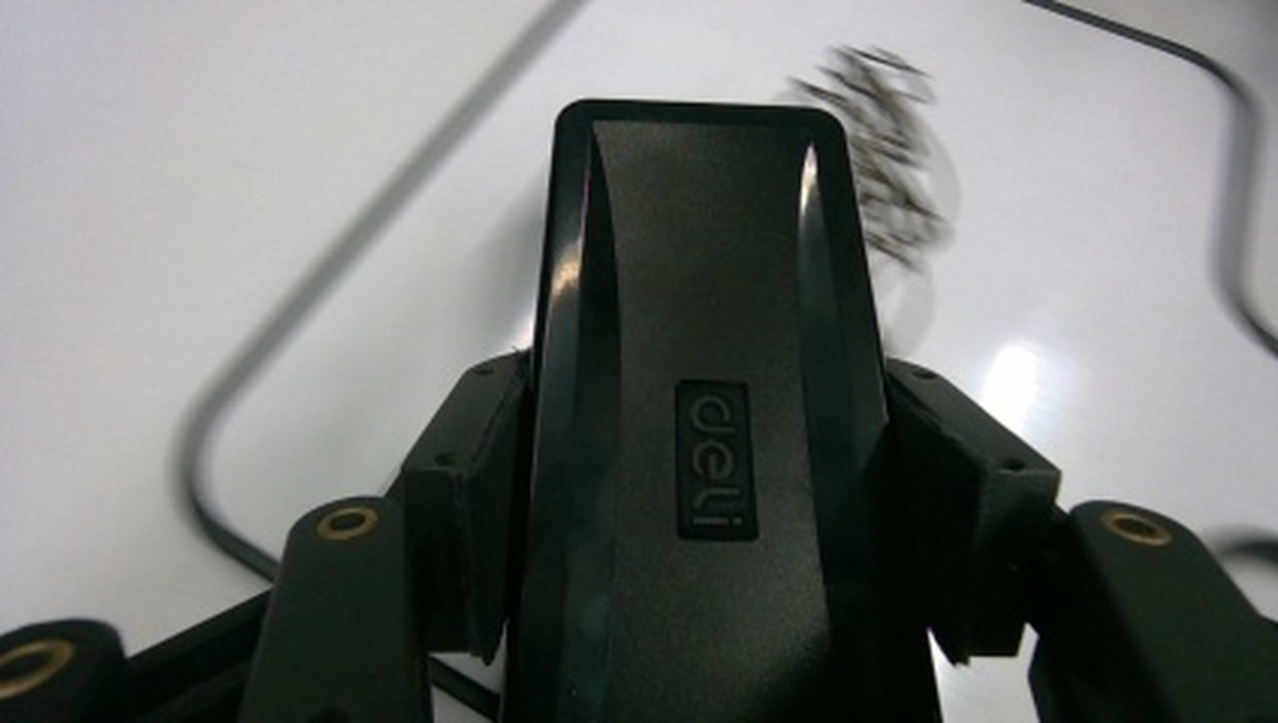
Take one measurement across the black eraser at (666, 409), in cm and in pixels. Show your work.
True size ≈ 4.2 cm
Edge pixels: (538, 409), (884, 409)
Size in the image = 884 − 538 = 346 px
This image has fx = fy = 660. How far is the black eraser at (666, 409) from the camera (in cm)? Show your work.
Distance = focal length × true size ÷ size in the image = 660 × 4.2 ÷ 346 = 8.0 cm
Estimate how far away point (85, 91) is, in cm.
15.3
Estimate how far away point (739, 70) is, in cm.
15.9
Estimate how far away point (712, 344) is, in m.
0.08
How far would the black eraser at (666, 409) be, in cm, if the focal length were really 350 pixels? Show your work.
Distance = focal length × true size ÷ size in the image = 350 × 4.2 ÷ 346 = 4.2 cm
